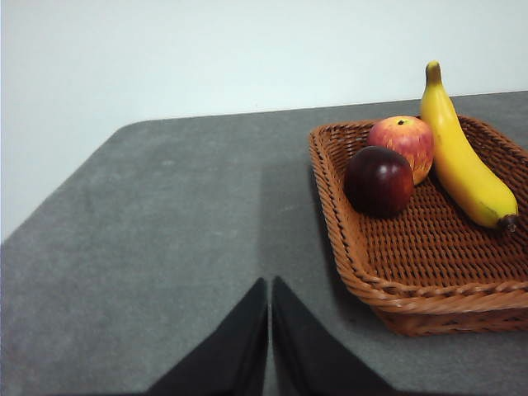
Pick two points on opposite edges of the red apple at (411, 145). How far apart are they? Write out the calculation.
Real span ≈ 6.8 cm
Endpoints: (381, 120), (432, 163)
Span in pixels = √((432 − 381)² + (163 − 120)²) = 67 px
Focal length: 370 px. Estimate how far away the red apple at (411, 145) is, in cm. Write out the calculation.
Distance = focal length × real span ÷ span in pixels = 370 × 6.8 ÷ 67 = 37.6 cm
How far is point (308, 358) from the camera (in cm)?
7.6
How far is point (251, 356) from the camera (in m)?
0.09
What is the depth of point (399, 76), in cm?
68.3
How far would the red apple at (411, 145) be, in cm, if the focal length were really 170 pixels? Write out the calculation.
Distance = focal length × real span ÷ span in pixels = 170 × 6.8 ÷ 67 = 17.3 cm
